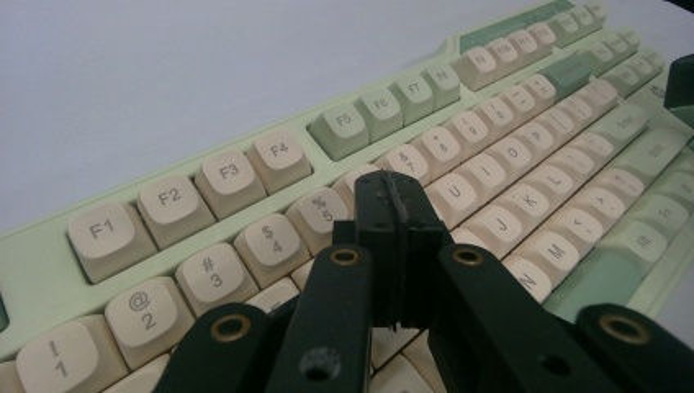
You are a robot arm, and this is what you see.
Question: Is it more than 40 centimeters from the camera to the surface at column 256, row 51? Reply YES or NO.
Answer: NO.

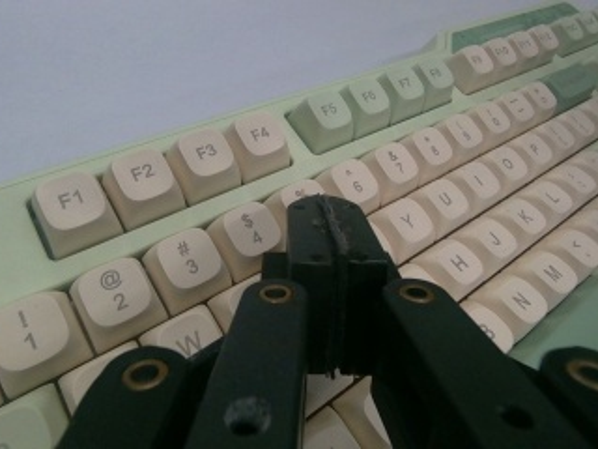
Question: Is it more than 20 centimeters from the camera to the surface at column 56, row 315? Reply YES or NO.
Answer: NO.

